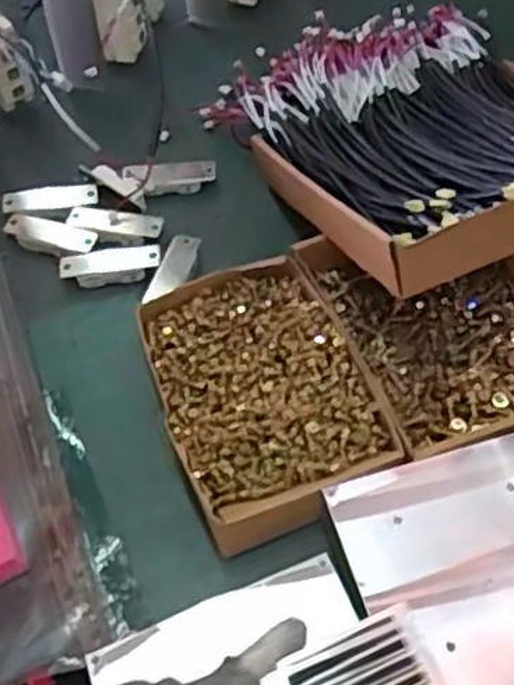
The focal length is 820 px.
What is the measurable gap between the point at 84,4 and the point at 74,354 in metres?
0.379

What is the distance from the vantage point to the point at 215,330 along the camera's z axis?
2.146 feet

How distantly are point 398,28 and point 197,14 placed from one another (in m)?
0.243

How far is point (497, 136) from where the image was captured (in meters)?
0.685

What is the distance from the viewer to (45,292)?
727 mm

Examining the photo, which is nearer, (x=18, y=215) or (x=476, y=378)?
(x=476, y=378)

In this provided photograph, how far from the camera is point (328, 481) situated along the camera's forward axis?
0.576 m

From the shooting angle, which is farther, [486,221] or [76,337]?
[76,337]

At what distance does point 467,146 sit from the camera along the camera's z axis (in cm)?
69.2

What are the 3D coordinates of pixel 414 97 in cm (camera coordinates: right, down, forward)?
(15.0, -23.4, 76.4)

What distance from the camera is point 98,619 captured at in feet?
1.877

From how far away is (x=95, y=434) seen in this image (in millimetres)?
644

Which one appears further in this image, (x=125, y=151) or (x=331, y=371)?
(x=125, y=151)

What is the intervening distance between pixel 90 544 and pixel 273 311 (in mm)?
224

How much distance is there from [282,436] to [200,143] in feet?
1.221

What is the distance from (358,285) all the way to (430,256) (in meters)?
0.137

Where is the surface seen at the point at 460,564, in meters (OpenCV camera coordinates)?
(0.128, 0.139, 0.538)

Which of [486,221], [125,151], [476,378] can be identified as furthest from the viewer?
[125,151]

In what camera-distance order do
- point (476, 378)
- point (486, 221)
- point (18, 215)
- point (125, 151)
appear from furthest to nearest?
point (125, 151), point (18, 215), point (476, 378), point (486, 221)

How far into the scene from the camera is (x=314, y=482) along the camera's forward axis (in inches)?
22.80

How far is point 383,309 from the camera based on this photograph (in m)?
0.690

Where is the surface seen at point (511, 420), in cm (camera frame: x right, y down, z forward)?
(17.8, 5.3, 58.5)

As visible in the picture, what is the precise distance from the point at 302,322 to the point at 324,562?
0.193m
